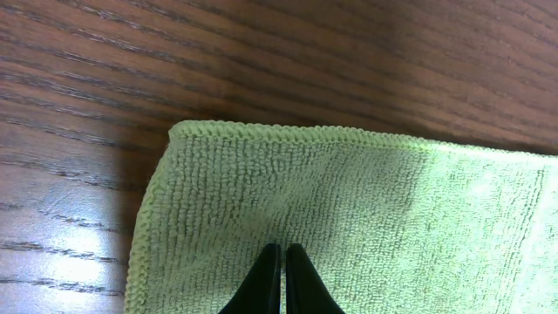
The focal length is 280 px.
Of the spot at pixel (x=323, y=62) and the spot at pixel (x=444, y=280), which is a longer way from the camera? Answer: the spot at pixel (x=444, y=280)
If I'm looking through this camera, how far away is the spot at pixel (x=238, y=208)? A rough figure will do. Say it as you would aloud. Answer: three inches
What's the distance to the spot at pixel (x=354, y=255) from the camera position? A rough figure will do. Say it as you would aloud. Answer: four inches
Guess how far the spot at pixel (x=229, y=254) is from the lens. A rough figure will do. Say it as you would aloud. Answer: four inches
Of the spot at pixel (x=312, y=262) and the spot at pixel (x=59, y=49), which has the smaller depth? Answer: the spot at pixel (x=59, y=49)
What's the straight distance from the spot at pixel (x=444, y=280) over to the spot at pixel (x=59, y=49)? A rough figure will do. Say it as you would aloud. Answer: six inches
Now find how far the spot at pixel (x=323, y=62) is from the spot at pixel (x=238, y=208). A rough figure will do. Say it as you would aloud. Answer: two inches
